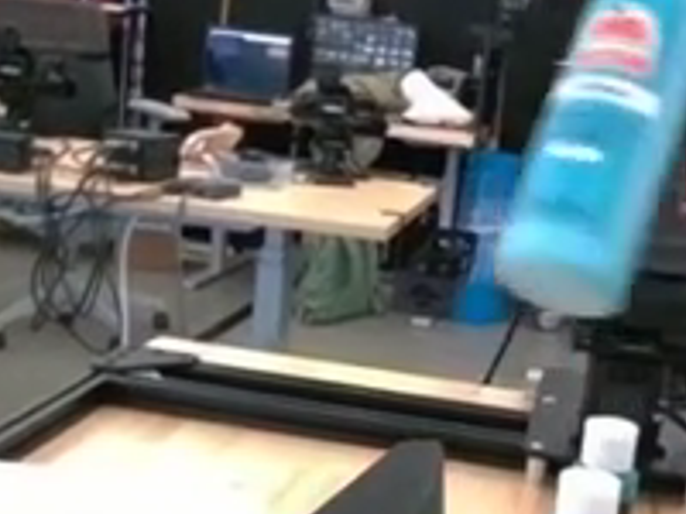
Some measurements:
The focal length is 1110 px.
Between the surface at <310, 399> and the surface at <413, 327>, the nearer to the camera turns out to be the surface at <310, 399>.
The front-to-back separation from the surface at <114, 179> back to the surface at <101, 42> is 0.99 m.
Given the surface at <399, 464> and the surface at <241, 63>, the farther one from the lens is the surface at <241, 63>.
Going straight from the surface at <104, 210> to the surface at <413, 327> covers 2.07 m.
